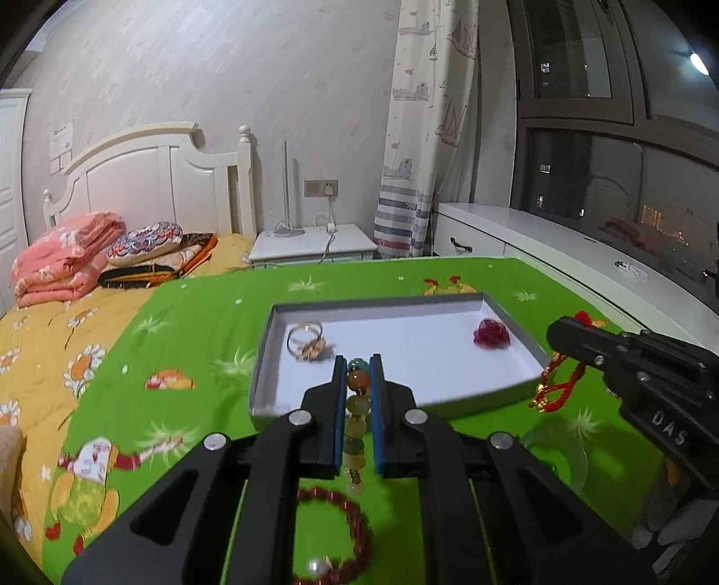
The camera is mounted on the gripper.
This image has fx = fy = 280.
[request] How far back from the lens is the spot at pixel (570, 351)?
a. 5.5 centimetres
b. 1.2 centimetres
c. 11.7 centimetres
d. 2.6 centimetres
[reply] c. 11.7 centimetres
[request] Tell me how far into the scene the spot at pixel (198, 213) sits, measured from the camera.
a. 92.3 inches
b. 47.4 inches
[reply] b. 47.4 inches
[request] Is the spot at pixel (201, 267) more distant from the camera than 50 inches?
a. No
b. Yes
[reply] a. No
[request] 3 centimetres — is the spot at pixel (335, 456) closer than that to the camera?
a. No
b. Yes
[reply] a. No
